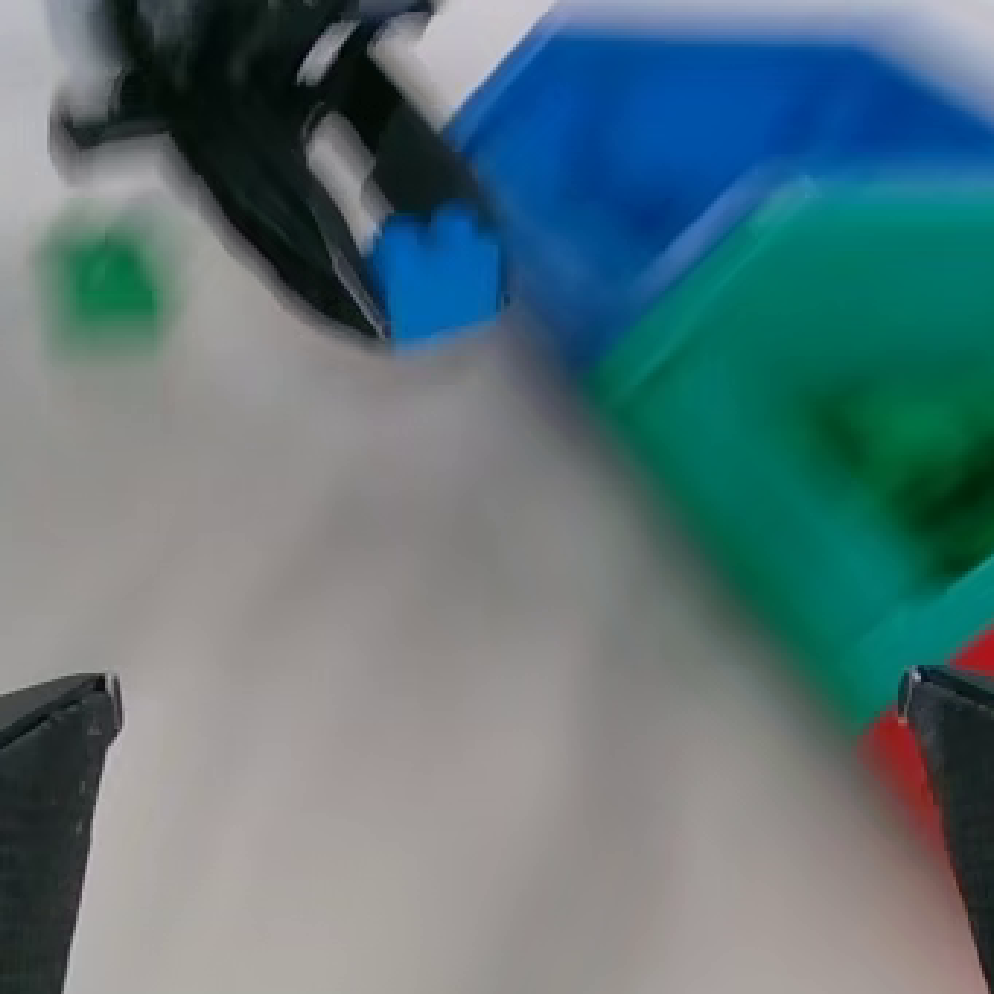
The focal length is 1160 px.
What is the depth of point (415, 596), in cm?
28.0
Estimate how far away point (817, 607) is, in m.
0.266
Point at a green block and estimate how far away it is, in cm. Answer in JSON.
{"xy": [908, 397], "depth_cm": 35.1}
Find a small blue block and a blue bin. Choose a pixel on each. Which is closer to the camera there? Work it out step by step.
Small blue block: pixel (441, 266), depth ≈ 27.3 cm
Blue bin: pixel (625, 138), depth ≈ 38.6 cm
Compare the depths: 27.3 < 38.6
Answer: small blue block
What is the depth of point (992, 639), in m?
0.227
